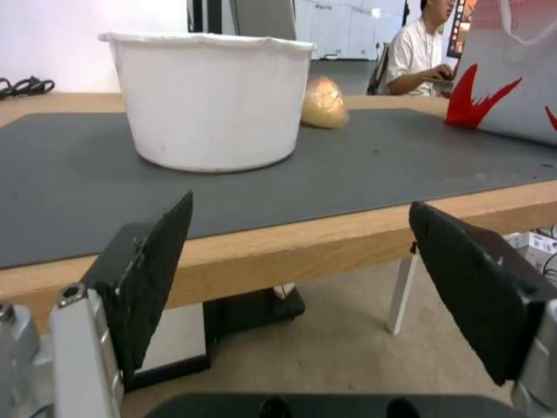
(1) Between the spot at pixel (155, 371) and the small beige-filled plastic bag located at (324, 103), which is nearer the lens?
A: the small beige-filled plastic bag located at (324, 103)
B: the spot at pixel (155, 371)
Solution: A: the small beige-filled plastic bag located at (324, 103)
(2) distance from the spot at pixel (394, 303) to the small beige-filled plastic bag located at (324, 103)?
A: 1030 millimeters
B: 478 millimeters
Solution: A: 1030 millimeters
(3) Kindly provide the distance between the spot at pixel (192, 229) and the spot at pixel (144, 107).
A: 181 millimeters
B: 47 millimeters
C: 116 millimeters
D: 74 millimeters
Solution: C: 116 millimeters
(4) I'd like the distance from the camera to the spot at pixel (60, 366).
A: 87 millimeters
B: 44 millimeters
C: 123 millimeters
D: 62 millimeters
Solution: D: 62 millimeters
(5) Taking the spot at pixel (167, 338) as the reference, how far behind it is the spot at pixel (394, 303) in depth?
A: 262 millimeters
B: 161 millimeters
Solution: A: 262 millimeters
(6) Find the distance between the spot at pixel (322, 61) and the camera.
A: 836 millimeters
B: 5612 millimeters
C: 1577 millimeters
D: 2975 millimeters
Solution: D: 2975 millimeters
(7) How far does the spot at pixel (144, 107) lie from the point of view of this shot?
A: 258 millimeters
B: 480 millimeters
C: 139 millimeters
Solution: A: 258 millimeters
